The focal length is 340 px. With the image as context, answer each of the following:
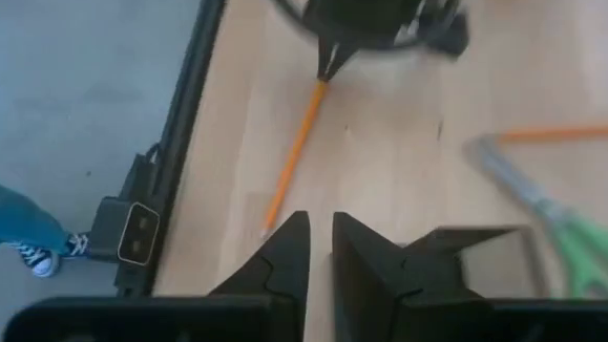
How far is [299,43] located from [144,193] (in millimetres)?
221

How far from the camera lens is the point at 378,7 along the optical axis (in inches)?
8.79

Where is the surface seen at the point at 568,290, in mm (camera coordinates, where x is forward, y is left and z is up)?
(272, -209, -94)

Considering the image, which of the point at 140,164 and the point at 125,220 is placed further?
the point at 140,164

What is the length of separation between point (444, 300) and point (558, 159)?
1.092ft

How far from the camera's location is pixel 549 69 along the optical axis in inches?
13.82

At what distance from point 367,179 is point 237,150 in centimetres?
12.3

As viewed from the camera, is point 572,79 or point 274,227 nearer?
point 274,227

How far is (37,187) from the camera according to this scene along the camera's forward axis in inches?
46.08

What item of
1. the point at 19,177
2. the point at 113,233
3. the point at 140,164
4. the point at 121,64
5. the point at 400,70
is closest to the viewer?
the point at 113,233

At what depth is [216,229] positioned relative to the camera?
294mm

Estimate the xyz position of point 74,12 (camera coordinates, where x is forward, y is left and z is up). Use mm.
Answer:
(1457, 1012, 700)

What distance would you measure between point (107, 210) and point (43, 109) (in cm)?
138.1

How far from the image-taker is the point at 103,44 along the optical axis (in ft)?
4.561

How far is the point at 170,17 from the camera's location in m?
1.434

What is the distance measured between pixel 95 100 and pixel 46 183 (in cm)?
35.6

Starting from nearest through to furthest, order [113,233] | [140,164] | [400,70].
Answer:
[113,233] → [140,164] → [400,70]

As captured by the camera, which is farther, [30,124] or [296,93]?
[30,124]

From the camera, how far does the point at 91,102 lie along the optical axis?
4.236ft

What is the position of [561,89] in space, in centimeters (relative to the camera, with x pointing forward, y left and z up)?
(34.2, -25.4, 8.0)

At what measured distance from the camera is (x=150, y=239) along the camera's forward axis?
0.877ft

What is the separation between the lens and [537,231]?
292 millimetres

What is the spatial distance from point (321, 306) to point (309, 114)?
17.5 centimetres
